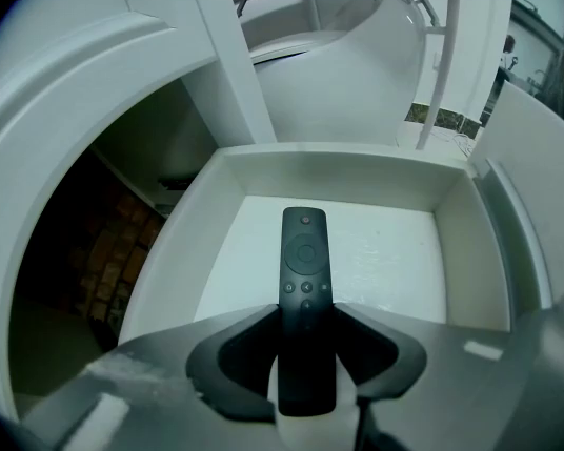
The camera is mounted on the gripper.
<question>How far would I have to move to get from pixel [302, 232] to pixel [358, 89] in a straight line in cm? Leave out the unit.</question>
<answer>43.4</answer>
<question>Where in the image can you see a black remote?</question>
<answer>[303, 255]</answer>
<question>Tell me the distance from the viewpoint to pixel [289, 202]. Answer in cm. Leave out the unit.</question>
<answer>17.8</answer>
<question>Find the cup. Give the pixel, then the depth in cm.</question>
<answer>Not visible.</answer>
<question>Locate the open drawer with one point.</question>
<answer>[328, 171]</answer>
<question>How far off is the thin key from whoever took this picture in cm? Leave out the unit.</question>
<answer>Not in view.</answer>
